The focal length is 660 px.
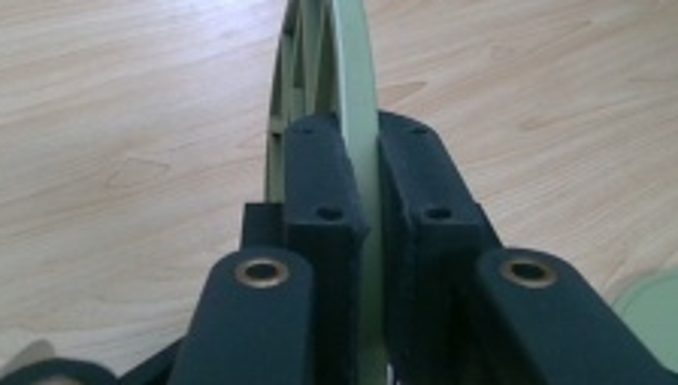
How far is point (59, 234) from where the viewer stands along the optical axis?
10.86 inches

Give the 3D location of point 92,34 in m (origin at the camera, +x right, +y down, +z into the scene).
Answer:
(-0.137, -0.087, 0.350)

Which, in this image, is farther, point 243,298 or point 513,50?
point 513,50

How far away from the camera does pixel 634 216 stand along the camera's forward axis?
0.381 meters

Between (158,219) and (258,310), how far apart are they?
239mm

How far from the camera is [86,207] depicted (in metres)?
0.287

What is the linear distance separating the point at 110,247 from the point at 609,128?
309 mm

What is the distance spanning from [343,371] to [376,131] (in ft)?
0.127

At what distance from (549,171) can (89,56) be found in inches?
10.40

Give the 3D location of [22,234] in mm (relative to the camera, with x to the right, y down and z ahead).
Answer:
(-134, 18, 271)

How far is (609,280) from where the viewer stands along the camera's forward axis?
0.347 metres

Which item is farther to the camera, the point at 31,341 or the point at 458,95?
the point at 458,95

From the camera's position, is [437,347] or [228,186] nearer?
[437,347]

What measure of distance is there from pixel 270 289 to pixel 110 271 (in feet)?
0.733

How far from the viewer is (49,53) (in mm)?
333

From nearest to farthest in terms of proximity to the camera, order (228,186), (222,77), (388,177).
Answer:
1. (388,177)
2. (228,186)
3. (222,77)

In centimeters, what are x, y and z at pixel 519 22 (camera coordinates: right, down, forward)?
(12.7, -12.1, 46.9)

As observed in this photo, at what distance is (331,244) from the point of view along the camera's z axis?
7.9 centimetres

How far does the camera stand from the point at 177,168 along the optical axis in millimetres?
313

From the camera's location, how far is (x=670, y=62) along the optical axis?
19.31 inches

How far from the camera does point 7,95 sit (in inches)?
12.22

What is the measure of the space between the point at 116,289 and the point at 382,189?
0.671 feet

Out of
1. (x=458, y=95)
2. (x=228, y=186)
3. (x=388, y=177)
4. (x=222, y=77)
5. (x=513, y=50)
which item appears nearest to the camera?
(x=388, y=177)
